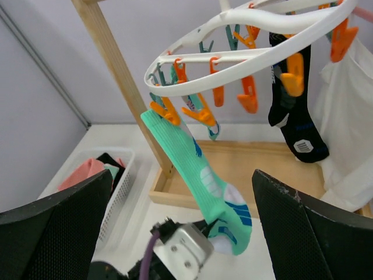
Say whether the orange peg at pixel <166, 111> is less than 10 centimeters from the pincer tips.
no
